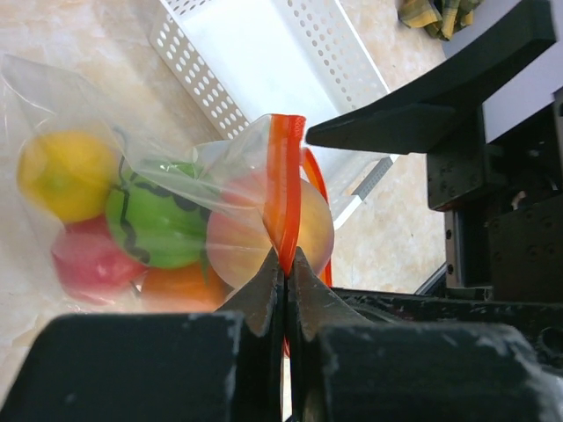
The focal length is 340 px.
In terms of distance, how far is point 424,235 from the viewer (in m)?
0.60

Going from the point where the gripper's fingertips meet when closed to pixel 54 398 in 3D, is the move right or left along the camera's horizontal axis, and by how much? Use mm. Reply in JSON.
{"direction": "left", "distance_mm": 21}

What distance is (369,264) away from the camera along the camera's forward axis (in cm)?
52.0

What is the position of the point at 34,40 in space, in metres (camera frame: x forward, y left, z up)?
(0.314, 0.232, 0.159)

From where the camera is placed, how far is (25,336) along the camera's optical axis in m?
0.29

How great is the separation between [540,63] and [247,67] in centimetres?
56.1

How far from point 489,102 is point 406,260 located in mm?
412

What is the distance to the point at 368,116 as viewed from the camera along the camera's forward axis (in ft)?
0.59

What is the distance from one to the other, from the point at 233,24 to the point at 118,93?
173mm

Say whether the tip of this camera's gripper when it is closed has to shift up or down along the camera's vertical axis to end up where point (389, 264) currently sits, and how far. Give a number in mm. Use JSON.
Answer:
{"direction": "down", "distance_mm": 64}

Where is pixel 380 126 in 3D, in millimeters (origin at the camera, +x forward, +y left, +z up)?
(185, -51, 46)

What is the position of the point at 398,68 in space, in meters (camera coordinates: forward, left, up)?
(0.599, -0.198, 0.252)

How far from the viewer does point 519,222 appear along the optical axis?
0.449 feet

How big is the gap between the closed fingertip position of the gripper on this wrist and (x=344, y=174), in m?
0.35

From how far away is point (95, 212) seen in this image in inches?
11.12

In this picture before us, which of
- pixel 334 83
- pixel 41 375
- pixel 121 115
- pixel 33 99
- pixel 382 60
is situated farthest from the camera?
pixel 382 60

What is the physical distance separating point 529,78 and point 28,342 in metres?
0.86

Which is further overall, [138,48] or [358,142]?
[138,48]

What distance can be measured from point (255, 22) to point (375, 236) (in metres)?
0.35

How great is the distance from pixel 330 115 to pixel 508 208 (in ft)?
1.21

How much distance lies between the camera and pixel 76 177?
28.6 cm

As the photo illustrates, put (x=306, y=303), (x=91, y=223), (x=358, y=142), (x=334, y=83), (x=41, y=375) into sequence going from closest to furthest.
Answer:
1. (x=41, y=375)
2. (x=306, y=303)
3. (x=358, y=142)
4. (x=91, y=223)
5. (x=334, y=83)

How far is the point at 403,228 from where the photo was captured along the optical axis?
569 millimetres

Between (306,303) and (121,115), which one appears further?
(121,115)

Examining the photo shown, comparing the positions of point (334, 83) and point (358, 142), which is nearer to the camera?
point (358, 142)

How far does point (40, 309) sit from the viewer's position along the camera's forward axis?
0.985ft

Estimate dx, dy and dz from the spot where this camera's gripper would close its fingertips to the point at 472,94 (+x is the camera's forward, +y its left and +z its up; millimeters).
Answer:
(7, -85, 73)
